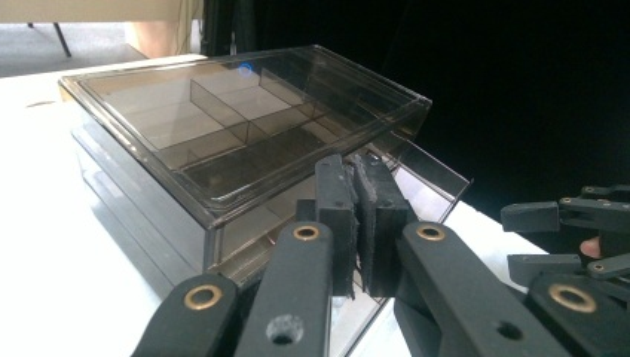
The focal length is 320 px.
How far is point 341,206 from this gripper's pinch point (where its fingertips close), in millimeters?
32

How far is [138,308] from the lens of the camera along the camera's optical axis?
0.192 metres

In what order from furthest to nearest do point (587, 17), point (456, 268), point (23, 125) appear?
point (587, 17)
point (23, 125)
point (456, 268)

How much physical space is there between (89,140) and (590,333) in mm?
208

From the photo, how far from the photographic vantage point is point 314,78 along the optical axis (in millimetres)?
330

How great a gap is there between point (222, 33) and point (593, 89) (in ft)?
3.999

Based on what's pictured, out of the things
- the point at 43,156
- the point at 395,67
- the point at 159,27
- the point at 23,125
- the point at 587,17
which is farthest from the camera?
the point at 159,27

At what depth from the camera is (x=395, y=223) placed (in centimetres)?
7.9

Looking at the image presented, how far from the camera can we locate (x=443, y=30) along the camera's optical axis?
2.068ft

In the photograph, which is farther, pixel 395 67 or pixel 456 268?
pixel 395 67

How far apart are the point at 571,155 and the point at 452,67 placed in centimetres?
26.3

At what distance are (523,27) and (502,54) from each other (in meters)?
0.049

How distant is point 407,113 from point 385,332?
16.0 cm

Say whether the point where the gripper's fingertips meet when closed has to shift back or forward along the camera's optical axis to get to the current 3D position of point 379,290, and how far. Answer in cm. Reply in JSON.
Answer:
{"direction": "back", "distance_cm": 2.6}

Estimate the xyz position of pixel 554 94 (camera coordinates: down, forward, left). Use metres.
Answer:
(-0.143, 0.541, -0.406)

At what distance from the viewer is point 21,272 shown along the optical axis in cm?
19.1

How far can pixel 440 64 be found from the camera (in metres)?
0.655

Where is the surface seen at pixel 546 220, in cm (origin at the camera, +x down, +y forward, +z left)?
(3.4, 25.6, -18.5)

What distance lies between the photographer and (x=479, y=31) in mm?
585

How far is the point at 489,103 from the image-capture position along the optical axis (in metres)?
0.612

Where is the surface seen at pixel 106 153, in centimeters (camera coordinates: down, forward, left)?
(-1.3, 16.3, 10.6)

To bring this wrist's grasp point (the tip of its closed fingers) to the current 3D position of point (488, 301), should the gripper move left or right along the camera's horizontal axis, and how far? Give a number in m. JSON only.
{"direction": "right", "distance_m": 0.019}

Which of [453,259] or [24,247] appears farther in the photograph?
[24,247]

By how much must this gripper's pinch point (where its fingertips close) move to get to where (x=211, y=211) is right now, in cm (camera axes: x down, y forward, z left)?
(1.1, 1.5, 5.0)

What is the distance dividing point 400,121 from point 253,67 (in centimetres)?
12.8

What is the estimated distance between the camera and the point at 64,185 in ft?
0.809
